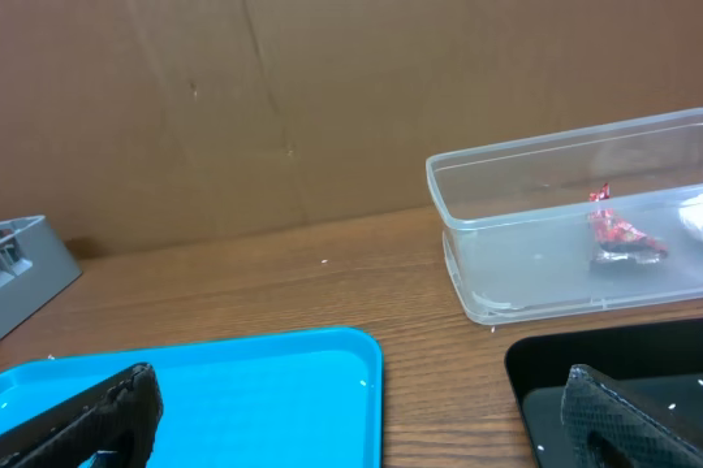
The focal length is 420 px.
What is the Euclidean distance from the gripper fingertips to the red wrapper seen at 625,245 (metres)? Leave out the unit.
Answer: 0.324
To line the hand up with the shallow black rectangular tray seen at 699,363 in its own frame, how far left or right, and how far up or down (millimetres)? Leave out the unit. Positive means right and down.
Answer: [+228, +126]
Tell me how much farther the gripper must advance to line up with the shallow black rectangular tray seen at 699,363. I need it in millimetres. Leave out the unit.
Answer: 150
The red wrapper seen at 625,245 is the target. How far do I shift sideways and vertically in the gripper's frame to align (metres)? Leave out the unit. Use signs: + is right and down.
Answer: [+0.212, +0.078]
